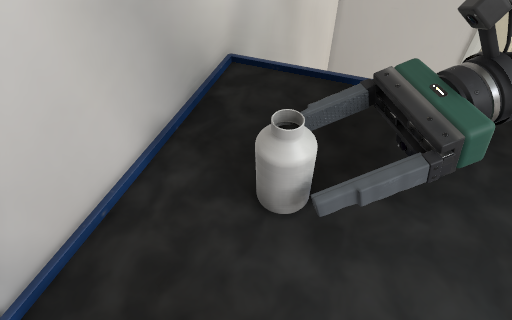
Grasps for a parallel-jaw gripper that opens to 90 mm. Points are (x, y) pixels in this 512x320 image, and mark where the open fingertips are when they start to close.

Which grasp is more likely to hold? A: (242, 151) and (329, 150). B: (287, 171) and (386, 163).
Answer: A

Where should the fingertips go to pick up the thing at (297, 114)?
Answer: [[243, 146], [329, 152]]

